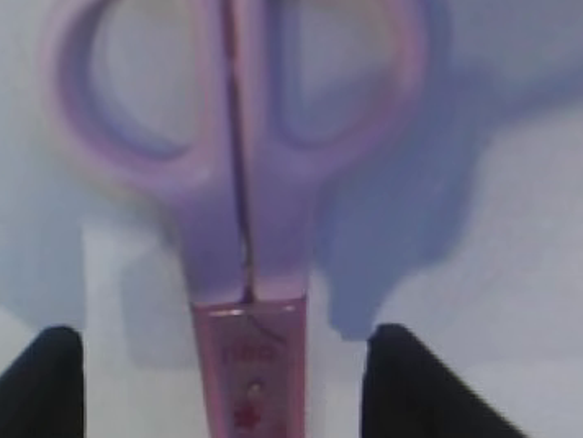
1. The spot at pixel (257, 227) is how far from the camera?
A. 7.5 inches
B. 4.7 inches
B
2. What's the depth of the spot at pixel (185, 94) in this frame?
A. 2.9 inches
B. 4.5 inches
B
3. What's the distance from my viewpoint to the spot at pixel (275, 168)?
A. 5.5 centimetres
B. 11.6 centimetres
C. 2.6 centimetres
B
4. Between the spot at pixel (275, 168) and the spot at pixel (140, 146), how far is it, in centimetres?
2.0 centimetres
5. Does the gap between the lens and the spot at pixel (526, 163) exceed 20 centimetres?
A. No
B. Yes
A
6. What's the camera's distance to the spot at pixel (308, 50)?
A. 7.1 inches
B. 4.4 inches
B
